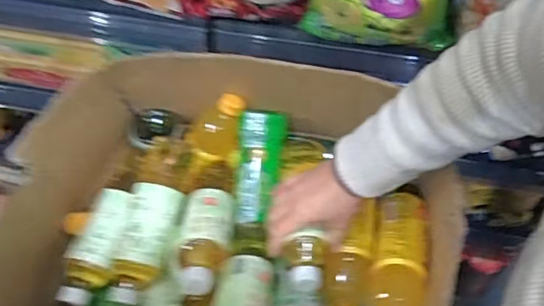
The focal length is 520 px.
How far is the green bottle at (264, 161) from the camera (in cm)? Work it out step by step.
Endpoints: (265, 111), (257, 225)
Actual size ≈ 15.9 cm
Size in the image = sqrt((265 - 257)^2 + (225 - 111)^2) = 114 px
Distance = focal length * actual size / size in the image = 520 * 15.9 / 114 = 72.5 cm
